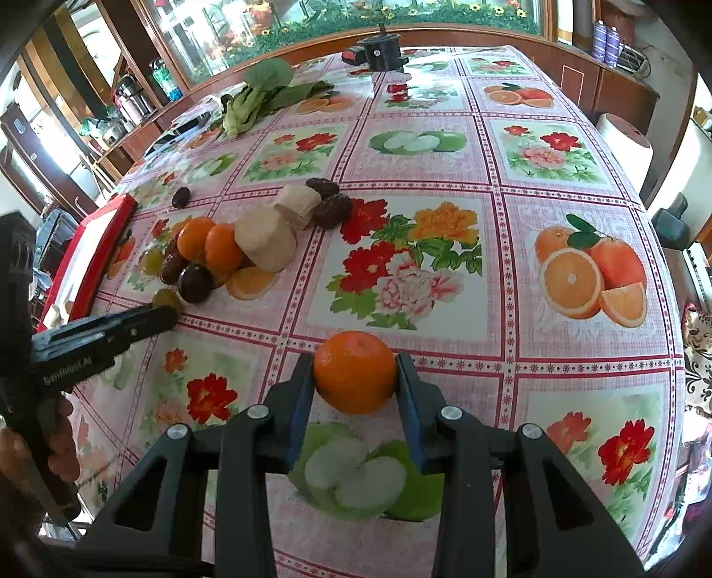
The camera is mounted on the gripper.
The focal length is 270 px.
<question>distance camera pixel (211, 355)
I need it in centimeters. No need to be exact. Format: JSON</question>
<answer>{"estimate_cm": 16}</answer>
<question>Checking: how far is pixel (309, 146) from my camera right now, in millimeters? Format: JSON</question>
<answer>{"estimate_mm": 241}</answer>
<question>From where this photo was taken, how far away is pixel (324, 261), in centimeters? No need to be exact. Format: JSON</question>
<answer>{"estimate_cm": 17}</answer>
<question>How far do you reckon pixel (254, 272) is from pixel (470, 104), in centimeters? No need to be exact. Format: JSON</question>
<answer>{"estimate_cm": 28}</answer>
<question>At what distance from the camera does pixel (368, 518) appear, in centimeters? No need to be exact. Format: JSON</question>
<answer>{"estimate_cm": 10}</answer>
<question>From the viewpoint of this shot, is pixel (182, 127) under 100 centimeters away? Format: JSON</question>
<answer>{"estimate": true}</answer>
